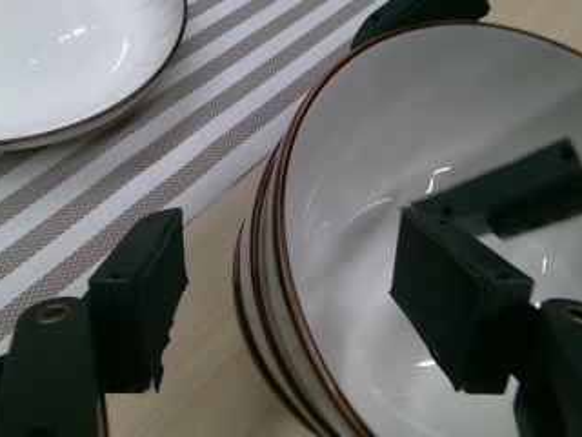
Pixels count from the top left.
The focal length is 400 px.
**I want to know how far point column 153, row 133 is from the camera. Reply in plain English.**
Point column 153, row 133 sits 21.5 cm from the camera.

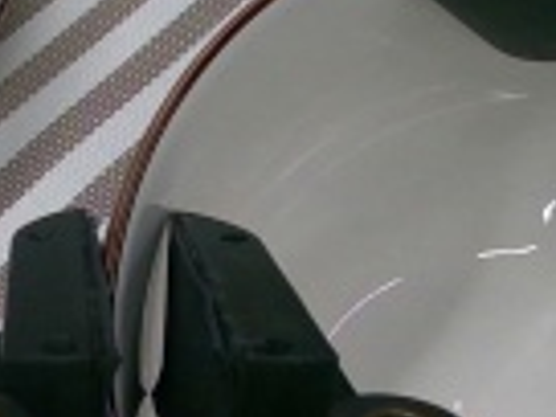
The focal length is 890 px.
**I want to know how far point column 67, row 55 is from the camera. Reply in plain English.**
Point column 67, row 55 sits 26.1 cm from the camera.

